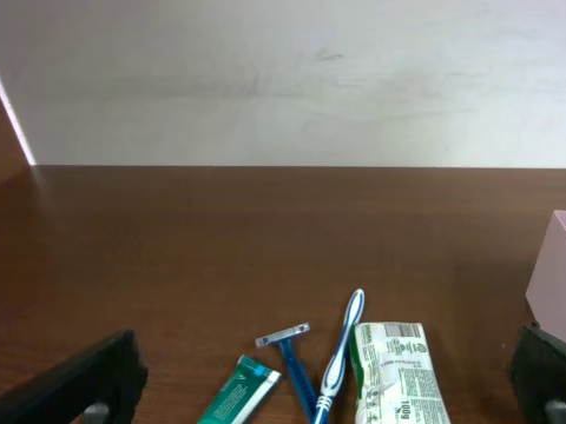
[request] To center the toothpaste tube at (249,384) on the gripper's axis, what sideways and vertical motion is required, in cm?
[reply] Go 5.7 centimetres to the left and 15.7 centimetres down.
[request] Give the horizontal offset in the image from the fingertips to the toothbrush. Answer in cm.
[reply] Should be 0.4 centimetres to the right.
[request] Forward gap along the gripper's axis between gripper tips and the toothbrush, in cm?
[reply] Something like 13.0 centimetres.
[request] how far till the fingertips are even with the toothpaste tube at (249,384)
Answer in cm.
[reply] 11.8 centimetres more.
